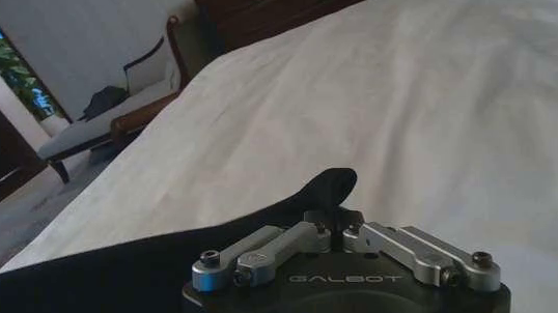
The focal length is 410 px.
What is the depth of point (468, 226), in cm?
32.1
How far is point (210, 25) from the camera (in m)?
3.008
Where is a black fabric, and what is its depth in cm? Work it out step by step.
Location: (105, 100)
Opposite edges: (84, 111), (123, 89)
Span in pixels = sqrt((123 - 84)**2 + (111 - 89)**2) = 45 px
Physical span ~ 39.1 cm
Distance from the camera = focal length * physical span / span in pixels = 410 * 39.1 / 45 = 356.2 cm
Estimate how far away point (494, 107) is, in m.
0.420
